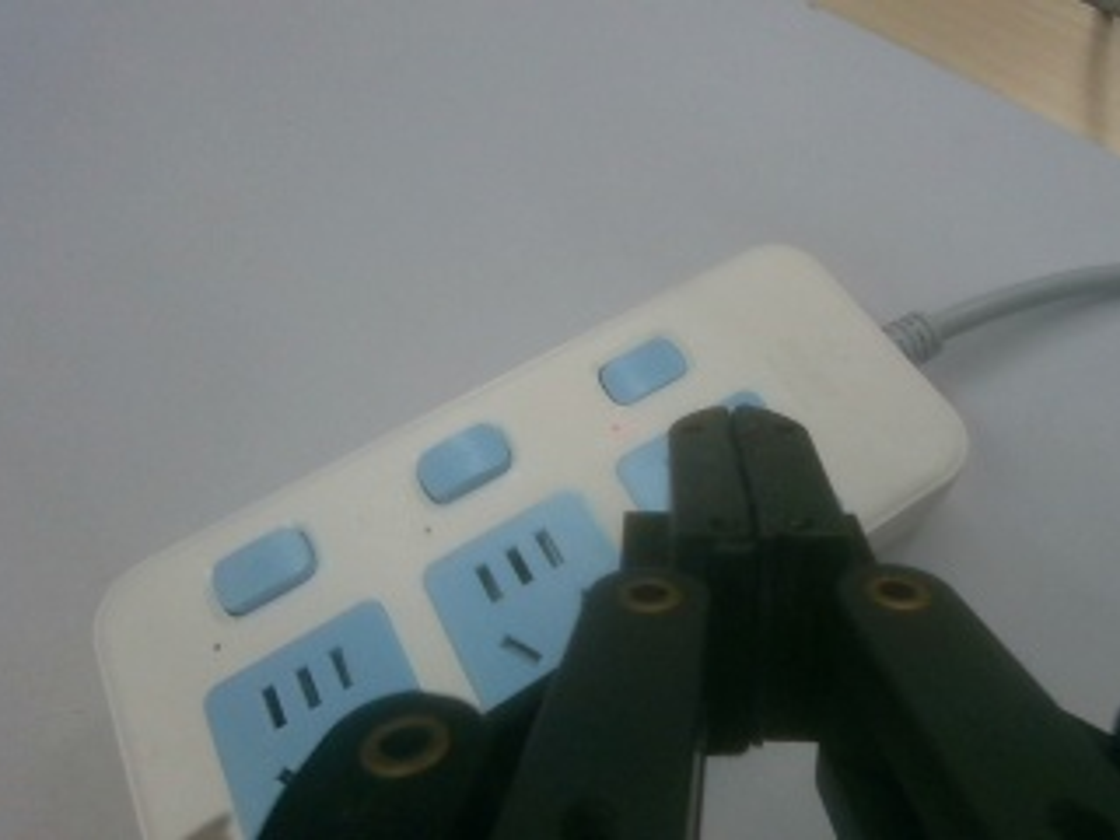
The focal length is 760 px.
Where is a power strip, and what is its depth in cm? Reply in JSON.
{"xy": [390, 582], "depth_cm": 14.4}
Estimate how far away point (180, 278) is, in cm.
21.8
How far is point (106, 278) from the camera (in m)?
0.219
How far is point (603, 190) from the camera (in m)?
0.232
